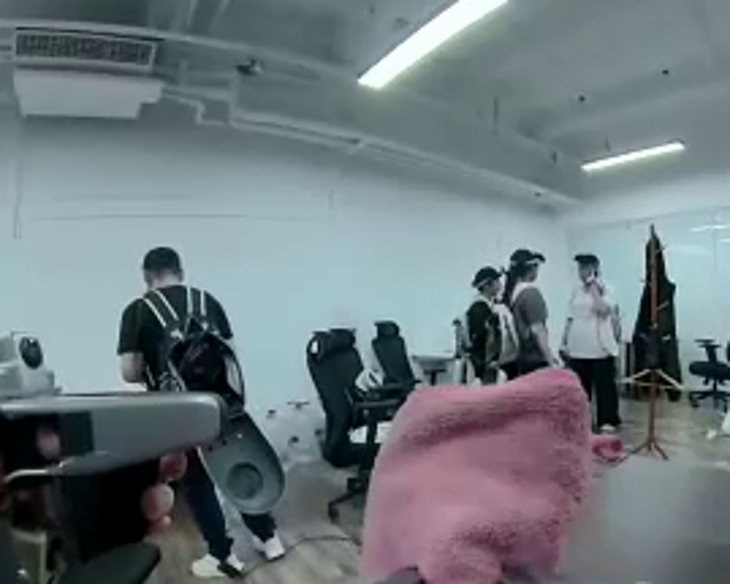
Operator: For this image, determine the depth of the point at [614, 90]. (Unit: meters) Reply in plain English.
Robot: Somewhere near 3.9 m.
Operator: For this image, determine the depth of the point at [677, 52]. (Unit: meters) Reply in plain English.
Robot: Somewhere near 3.0 m.
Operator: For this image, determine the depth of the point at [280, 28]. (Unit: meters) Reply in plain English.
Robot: Somewhere near 3.1 m.
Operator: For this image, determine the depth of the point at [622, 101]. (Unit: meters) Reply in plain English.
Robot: Somewhere near 3.9 m.
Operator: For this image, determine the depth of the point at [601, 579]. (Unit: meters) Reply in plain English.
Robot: Somewhere near 0.5 m.
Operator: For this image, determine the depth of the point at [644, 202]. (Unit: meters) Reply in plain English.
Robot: Somewhere near 4.6 m.
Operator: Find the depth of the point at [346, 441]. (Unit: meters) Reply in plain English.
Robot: Its depth is about 2.3 m.
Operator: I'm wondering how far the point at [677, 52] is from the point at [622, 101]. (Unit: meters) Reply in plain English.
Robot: roughly 0.9 m
